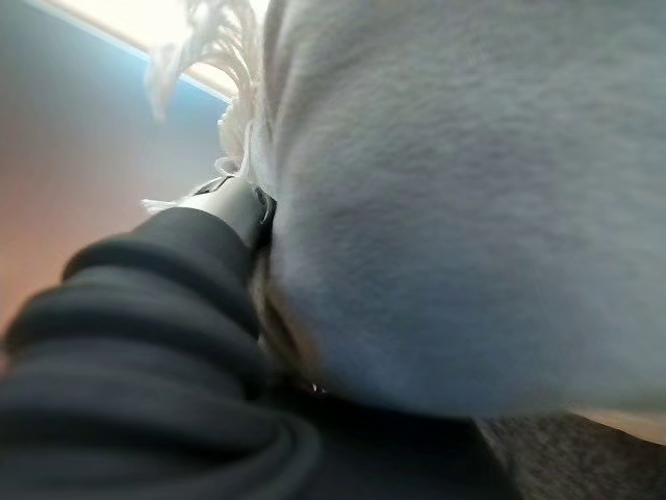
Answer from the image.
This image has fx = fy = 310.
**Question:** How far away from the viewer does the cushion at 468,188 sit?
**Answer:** 52 millimetres

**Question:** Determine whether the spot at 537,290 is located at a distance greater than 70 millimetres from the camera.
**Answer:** no

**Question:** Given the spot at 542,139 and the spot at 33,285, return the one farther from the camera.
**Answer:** the spot at 33,285

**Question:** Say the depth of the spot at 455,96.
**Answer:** 51 millimetres

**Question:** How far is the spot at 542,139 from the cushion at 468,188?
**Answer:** 12 millimetres

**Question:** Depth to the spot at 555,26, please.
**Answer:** 45 millimetres

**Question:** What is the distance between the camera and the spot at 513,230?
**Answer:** 51 millimetres

